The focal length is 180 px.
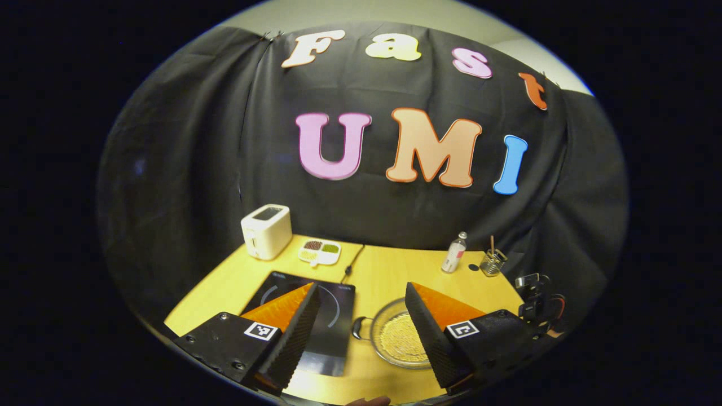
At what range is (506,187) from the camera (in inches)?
22.39

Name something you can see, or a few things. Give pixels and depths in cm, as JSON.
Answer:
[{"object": "toaster", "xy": [266, 231], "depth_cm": 53.5}, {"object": "cooktop", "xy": [333, 316], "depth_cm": 35.6}, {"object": "divided dish", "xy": [319, 251], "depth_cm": 66.5}, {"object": "pot", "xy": [395, 338], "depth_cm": 29.1}]

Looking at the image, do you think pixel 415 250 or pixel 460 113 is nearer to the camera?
pixel 460 113

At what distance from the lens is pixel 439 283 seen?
1.733 ft

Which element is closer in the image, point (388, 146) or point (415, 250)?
point (388, 146)

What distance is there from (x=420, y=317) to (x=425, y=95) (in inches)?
26.88

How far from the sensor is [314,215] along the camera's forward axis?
2.406 feet

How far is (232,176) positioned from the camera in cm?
65.8

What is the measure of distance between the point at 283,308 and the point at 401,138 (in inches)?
23.59

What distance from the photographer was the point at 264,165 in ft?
2.212

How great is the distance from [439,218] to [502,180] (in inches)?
12.98

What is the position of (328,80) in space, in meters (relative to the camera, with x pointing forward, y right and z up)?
(0.518, -0.125, 0.533)

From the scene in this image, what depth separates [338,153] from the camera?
2.042 feet

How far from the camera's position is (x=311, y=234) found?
0.777 meters

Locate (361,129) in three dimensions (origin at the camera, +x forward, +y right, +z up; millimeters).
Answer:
(571, -1, 294)

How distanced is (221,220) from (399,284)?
31.80 inches

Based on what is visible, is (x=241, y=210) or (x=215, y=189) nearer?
(x=215, y=189)

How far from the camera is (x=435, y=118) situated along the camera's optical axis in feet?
1.698
